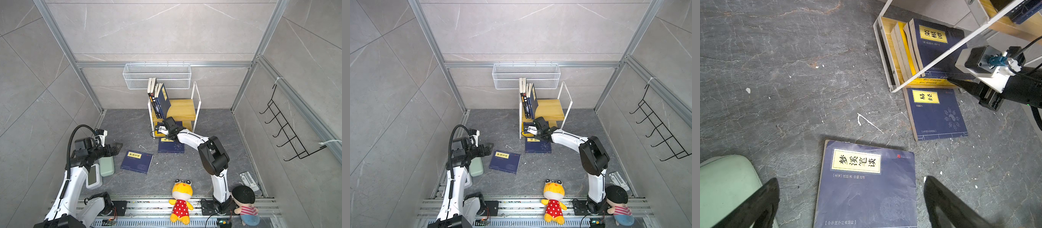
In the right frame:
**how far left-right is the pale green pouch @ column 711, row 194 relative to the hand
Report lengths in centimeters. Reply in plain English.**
I need to move sideways to line up with the pale green pouch @ column 711, row 194, and the move is 15.4cm left.

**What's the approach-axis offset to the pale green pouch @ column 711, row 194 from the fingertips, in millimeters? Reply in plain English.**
Ignoring sideways offset, the pale green pouch @ column 711, row 194 is ahead of the fingertips along the approach axis by 42mm.

